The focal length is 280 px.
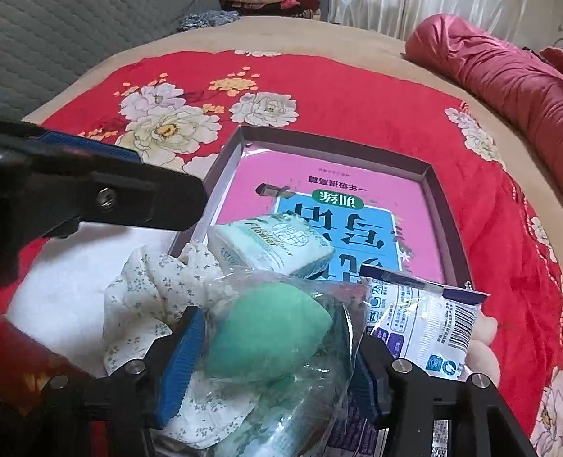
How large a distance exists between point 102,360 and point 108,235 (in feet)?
0.233

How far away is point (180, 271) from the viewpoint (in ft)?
0.414

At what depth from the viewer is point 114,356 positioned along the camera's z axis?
0.326ft

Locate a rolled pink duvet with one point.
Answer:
[556,111]

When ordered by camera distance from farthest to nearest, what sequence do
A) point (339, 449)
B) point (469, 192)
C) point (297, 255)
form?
point (469, 192)
point (297, 255)
point (339, 449)

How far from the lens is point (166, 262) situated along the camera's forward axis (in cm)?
12.8

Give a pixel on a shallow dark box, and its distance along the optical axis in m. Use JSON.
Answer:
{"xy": [438, 197], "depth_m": 0.259}

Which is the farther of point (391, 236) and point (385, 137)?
point (385, 137)

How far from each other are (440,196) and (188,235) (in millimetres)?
244

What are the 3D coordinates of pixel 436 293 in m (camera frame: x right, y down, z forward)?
(0.078, 0.032, 0.121)

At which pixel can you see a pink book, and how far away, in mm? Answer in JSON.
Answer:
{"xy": [321, 197], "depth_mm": 267}

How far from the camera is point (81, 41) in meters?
0.581

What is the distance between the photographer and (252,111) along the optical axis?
1.313 feet

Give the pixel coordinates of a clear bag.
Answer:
(263, 337)

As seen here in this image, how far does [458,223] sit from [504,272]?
0.077 meters

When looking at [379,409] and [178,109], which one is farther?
[178,109]

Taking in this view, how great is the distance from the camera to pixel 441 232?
243 millimetres

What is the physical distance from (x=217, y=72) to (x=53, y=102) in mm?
461

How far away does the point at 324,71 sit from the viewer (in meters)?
0.525

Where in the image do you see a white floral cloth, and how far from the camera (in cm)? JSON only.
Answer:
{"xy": [150, 291], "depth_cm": 11.8}

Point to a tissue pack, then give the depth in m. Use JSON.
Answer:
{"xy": [272, 242], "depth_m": 0.166}

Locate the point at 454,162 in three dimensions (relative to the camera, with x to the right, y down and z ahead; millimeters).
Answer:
(263, -102, 356)

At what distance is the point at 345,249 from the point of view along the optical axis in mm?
228
